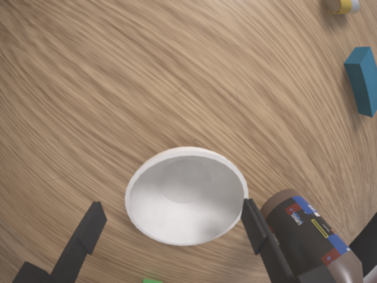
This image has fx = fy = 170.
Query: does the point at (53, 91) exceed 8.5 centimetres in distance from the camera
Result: Yep
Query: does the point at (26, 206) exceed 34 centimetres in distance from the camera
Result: Nope
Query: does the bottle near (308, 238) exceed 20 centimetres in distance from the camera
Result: Nope
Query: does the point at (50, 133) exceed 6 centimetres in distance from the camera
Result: Yep
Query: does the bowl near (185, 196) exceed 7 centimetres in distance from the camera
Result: Yep
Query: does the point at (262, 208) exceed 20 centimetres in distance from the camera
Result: Nope
